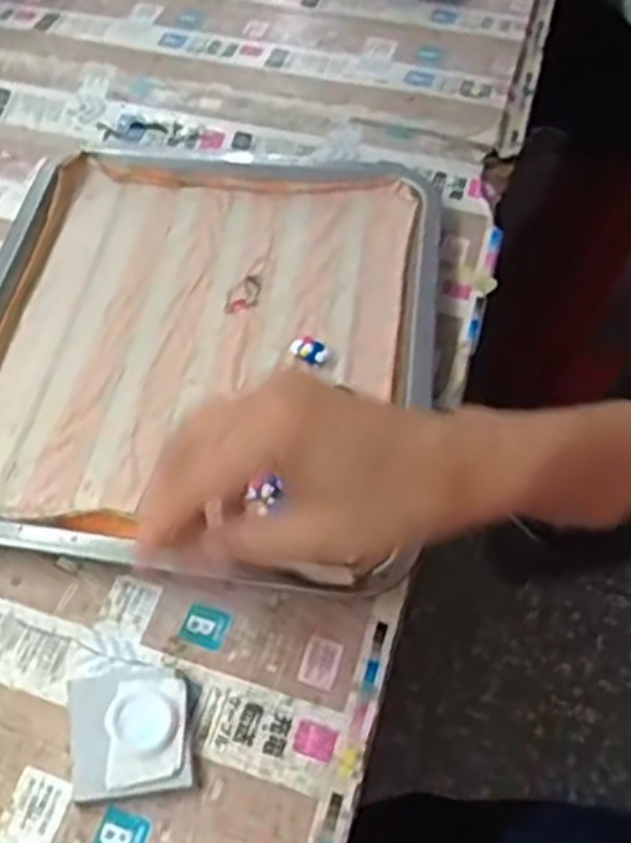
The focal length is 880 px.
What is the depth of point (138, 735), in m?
0.362
